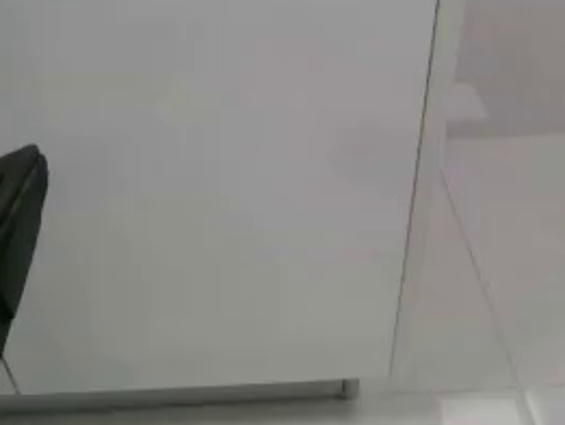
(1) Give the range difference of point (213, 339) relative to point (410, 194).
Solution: 12.1 cm
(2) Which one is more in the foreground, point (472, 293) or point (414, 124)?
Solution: point (414, 124)
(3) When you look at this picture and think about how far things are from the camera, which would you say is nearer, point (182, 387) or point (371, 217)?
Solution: point (371, 217)
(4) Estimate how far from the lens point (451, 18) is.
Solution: 46.6 cm
